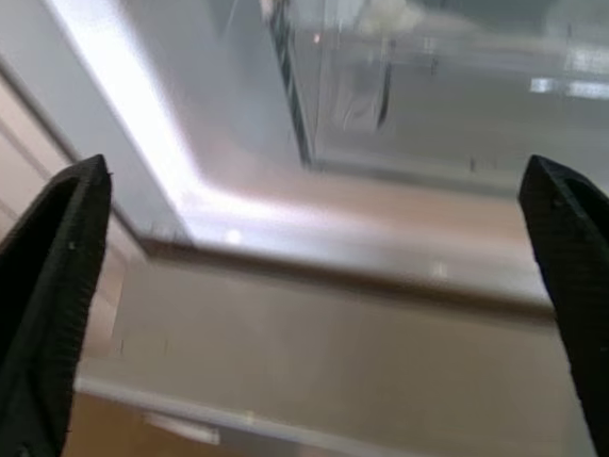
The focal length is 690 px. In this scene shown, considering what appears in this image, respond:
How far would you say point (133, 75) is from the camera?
200mm

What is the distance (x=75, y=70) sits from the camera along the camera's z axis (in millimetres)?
192

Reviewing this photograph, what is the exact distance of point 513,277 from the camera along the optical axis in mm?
271

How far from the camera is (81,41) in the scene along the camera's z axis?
0.181 metres
